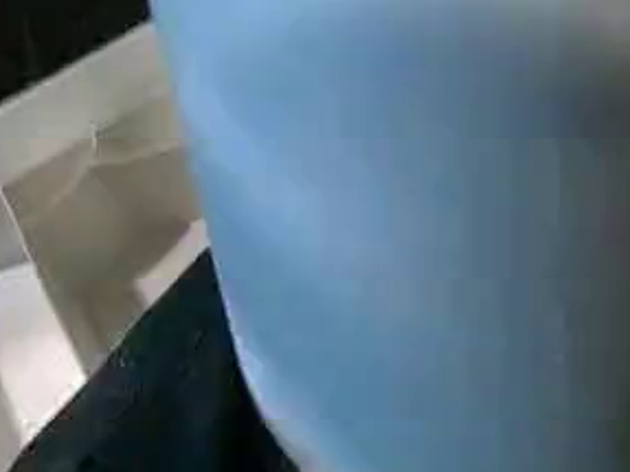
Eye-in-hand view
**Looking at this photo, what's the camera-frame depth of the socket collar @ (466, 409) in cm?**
Approx. 6.8 centimetres.

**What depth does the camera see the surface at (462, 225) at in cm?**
Approx. 6.1 centimetres.

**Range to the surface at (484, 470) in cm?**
Approx. 7.0 centimetres.

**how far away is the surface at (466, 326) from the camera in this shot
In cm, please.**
Approx. 6.4 centimetres.

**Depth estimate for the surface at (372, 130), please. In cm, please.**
Approx. 5.9 centimetres.

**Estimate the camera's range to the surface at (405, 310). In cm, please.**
Approx. 6.4 centimetres.

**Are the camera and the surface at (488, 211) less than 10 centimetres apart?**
Yes.

